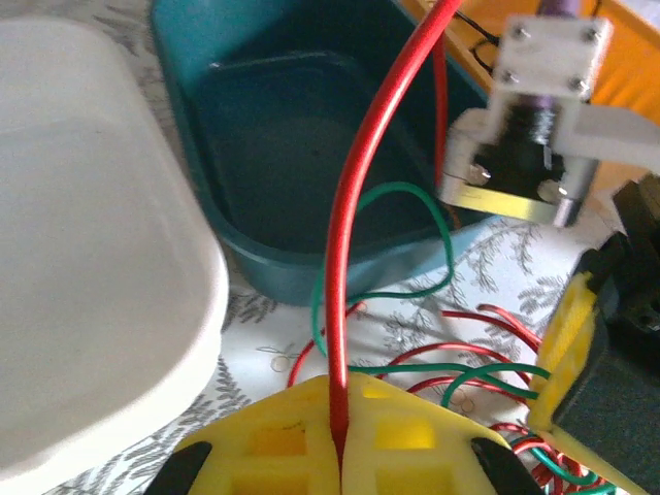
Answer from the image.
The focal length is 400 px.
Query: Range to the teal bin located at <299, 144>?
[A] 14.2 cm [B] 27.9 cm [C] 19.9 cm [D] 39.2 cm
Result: [B]
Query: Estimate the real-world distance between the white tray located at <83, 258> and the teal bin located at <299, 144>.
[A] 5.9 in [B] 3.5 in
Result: [A]
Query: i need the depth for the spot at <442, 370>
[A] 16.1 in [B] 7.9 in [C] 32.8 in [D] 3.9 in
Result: [B]
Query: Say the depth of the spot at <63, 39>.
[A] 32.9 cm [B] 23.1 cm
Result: [B]
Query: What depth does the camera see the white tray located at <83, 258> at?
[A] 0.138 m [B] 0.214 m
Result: [B]
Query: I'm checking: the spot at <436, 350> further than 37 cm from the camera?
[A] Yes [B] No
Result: [B]
